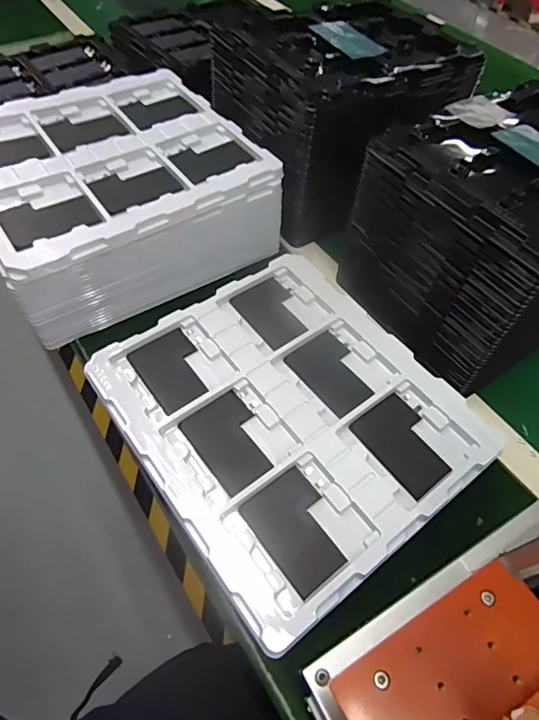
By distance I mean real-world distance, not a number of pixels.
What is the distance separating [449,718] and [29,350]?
3.918ft

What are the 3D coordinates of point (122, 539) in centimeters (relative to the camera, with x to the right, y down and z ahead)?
(-38.2, 46.6, 116.7)

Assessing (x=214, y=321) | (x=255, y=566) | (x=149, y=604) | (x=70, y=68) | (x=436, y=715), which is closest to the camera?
(x=436, y=715)

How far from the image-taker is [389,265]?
487 millimetres

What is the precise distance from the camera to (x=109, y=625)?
110.1 centimetres

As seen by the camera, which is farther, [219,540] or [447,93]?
[447,93]

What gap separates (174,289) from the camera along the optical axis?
563 millimetres

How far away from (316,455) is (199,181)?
13.22 inches

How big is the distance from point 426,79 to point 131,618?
124.4cm

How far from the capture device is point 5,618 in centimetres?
106.7

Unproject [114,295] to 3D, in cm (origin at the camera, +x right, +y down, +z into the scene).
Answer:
(-17.7, -7.3, 52.0)

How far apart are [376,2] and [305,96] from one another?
27.8 cm

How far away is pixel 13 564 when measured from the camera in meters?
1.12

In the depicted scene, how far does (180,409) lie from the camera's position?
433 millimetres

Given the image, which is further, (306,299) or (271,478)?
(306,299)

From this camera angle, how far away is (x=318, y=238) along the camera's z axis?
2.049 ft

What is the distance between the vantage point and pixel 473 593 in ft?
0.93

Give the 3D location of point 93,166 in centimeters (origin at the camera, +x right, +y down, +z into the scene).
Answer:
(-20.0, -22.0, 52.5)

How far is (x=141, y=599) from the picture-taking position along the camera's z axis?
44.36 inches

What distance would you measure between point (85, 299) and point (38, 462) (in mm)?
870

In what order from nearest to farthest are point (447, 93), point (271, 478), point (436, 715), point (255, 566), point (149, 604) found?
point (436, 715) < point (255, 566) < point (271, 478) < point (447, 93) < point (149, 604)

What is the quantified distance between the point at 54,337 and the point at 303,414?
11.67 inches

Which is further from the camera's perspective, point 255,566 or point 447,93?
point 447,93
